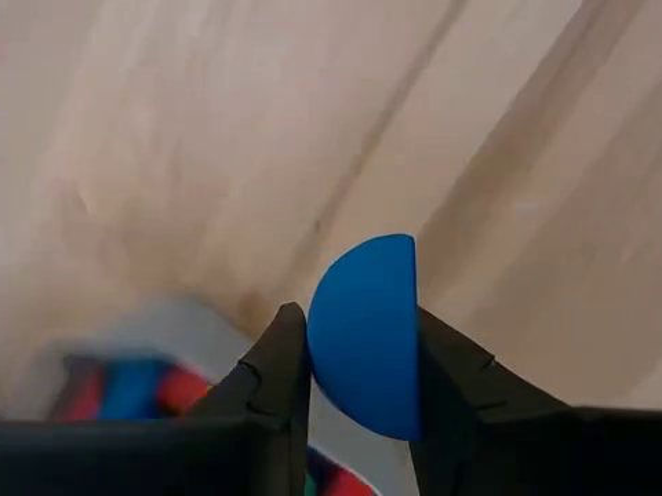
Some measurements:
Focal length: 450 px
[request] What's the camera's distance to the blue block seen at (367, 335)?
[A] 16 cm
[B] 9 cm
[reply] [B] 9 cm
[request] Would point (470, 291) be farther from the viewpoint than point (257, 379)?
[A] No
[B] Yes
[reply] [B] Yes
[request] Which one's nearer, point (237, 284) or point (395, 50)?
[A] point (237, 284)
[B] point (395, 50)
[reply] [B] point (395, 50)
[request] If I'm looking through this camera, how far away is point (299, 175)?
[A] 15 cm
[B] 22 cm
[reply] [B] 22 cm
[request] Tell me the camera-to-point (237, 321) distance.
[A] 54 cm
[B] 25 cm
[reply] [B] 25 cm
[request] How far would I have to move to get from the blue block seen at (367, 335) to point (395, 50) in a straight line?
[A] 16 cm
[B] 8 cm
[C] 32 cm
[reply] [A] 16 cm
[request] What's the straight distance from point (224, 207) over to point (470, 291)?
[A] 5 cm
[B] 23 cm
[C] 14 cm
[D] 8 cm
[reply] [C] 14 cm
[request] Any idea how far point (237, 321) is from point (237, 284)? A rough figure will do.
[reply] 2 cm.
